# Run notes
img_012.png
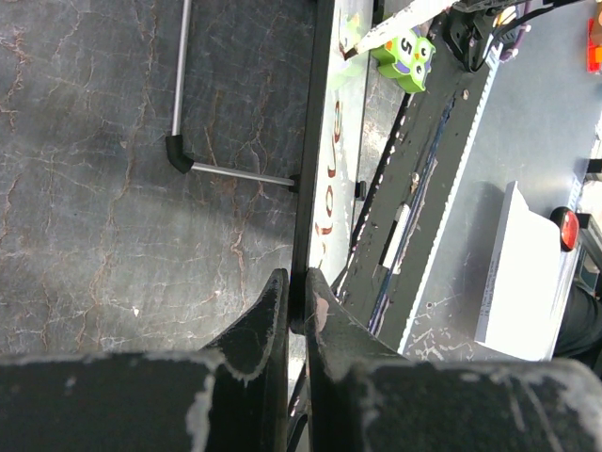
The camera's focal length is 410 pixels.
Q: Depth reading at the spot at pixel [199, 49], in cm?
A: 27.2 cm
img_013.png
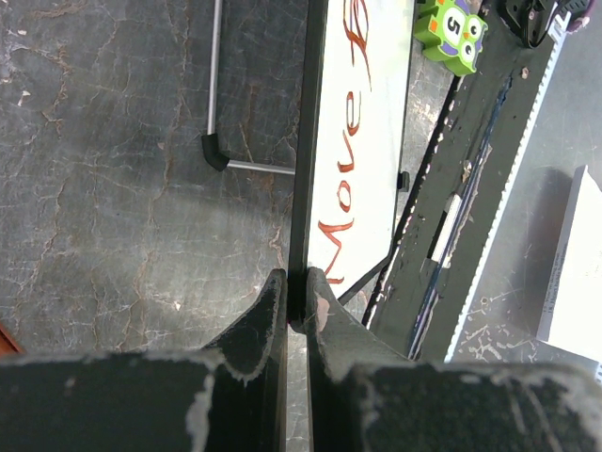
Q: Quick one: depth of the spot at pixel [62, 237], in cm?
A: 23.5 cm
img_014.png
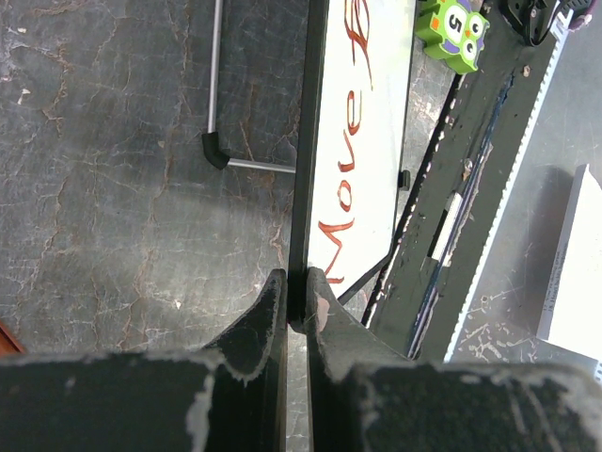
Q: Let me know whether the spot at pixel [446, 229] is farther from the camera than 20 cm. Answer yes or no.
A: yes
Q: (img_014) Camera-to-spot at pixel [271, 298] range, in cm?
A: 11.0 cm
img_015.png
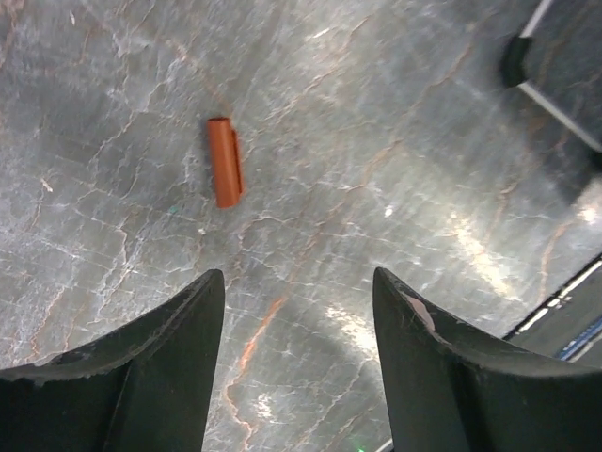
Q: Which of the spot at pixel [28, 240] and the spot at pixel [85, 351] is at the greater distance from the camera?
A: the spot at pixel [28, 240]
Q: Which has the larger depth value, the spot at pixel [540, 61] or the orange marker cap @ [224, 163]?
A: the spot at pixel [540, 61]
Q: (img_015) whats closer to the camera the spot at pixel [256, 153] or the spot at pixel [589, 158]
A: the spot at pixel [256, 153]
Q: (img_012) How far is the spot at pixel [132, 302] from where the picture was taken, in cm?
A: 26.0 cm
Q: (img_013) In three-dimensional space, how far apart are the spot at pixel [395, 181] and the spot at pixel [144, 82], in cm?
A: 18.9 cm
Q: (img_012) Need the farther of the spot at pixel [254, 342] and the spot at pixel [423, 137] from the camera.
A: the spot at pixel [423, 137]
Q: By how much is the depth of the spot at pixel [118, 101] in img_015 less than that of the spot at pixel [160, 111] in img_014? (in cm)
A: 7.7 cm
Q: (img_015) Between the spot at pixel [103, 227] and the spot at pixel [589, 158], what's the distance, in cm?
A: 29.9 cm
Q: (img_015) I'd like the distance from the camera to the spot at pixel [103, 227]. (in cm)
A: 19.6 cm
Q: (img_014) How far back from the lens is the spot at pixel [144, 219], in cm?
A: 25.7 cm
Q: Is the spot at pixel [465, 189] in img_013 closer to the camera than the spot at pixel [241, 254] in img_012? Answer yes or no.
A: no
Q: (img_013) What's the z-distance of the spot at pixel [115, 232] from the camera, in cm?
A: 24.9 cm
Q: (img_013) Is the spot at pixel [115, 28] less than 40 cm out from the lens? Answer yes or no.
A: yes
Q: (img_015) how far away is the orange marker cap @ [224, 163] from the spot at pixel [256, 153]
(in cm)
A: 1.9 cm
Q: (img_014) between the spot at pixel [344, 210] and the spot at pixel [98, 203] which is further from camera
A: the spot at pixel [98, 203]
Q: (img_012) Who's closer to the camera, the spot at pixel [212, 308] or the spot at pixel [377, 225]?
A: the spot at pixel [212, 308]
